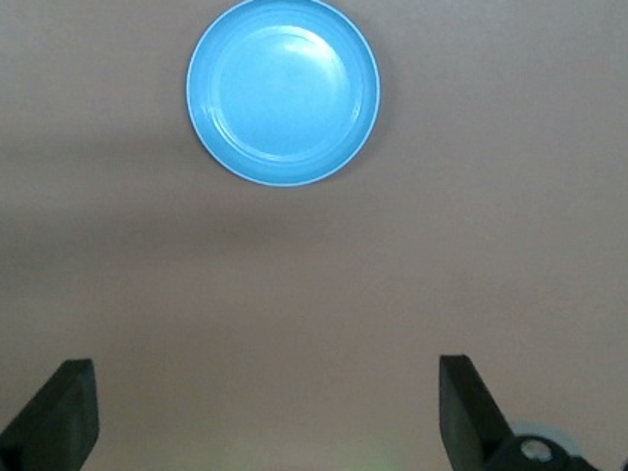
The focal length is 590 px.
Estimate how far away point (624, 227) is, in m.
0.633
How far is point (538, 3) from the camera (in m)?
0.592
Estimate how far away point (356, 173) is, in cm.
63.0
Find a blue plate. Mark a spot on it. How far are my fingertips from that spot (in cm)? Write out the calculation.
Where the fingertips would meet: pixel (269, 365), depth ≈ 16.4 cm
Blue plate: pixel (282, 74), depth ≈ 60.9 cm
Ahead = object depth − fingertip depth = 60.9 − 16.4 = 44.5 cm
Right of the fingertips ≈ -1.5 cm
Down from the fingertips ≈ -14.2 cm
Distance = √(ahead² + right² + down²) = √(44.5² + (-1.5)² + (-14.2)²) = 46.7 cm
